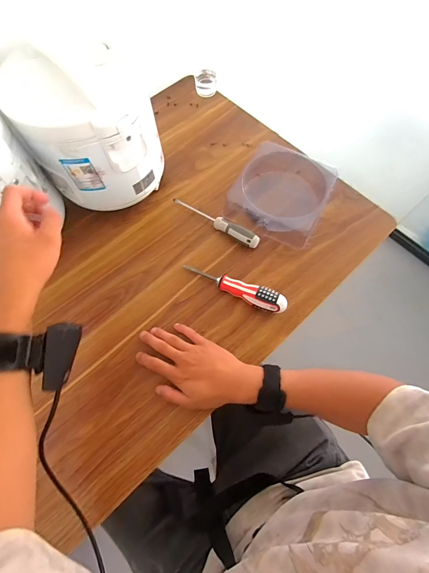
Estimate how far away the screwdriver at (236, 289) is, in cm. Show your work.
Opposite edges: (183, 267), (287, 306)
Physical size parallel to the image plane: about 18.5 cm
Apparent size = sqrt((287 - 183)^2 + (306 - 267)^2) = 111 px
Focal length: about 280 px
Depth = focal length * physical size / apparent size = 280 * 18.5 / 111 = 46.7 cm
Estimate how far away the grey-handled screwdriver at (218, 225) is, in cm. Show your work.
Opposite edges: (174, 199), (258, 243)
Physical size parallel to the image plane: about 17.7 cm
Apparent size = sqrt((258 - 174)^2 + (243 - 199)^2) = 95 px
Depth = focal length * physical size / apparent size = 280 * 17.7 / 95 = 52.2 cm
